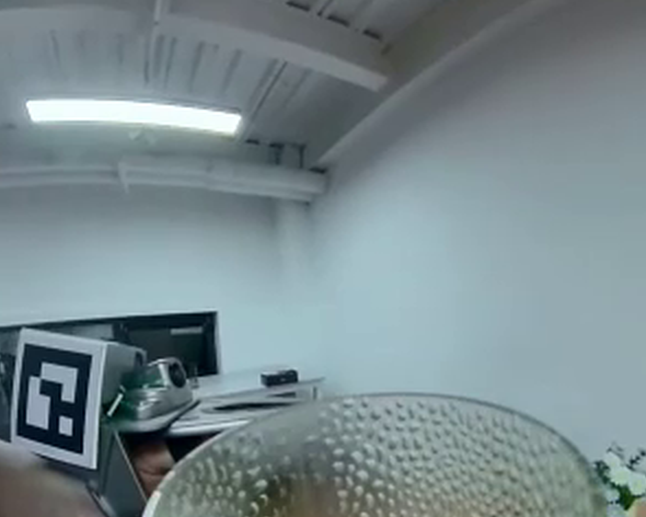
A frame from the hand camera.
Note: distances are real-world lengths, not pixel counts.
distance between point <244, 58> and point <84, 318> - 2.34 meters.
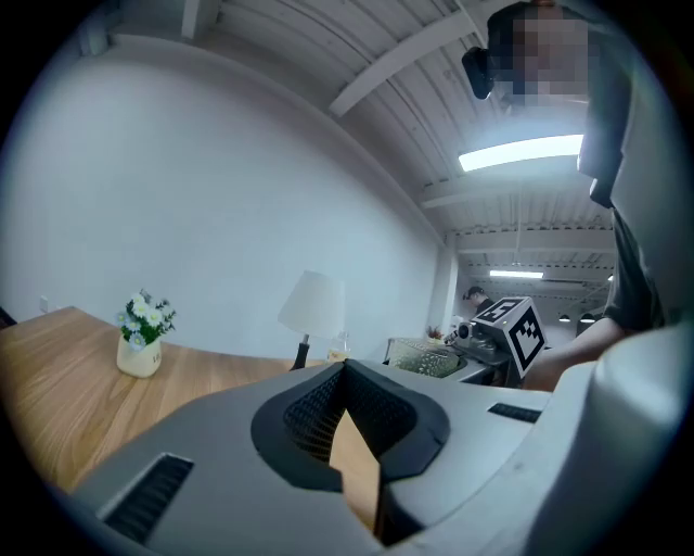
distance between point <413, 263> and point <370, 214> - 0.98 meters.
